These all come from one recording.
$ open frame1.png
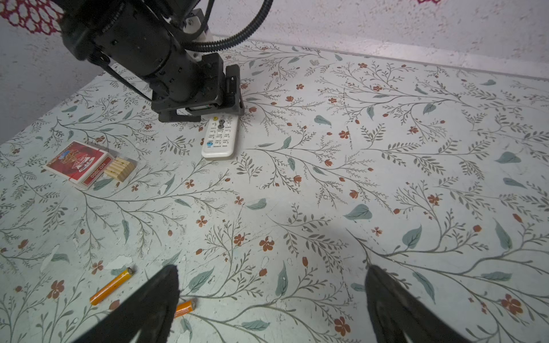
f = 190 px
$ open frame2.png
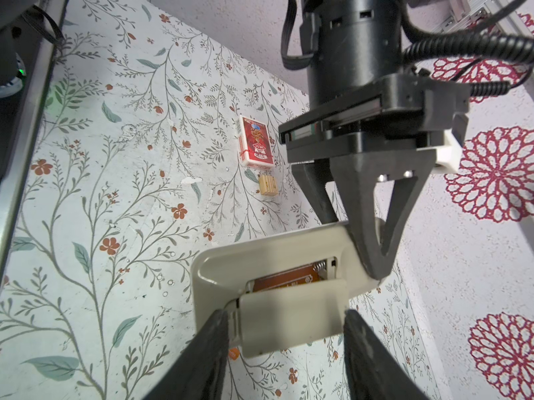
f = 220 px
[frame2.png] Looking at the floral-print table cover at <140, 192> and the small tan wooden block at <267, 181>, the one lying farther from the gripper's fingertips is the small tan wooden block.
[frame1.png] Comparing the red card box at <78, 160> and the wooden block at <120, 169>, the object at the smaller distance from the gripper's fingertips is the wooden block.
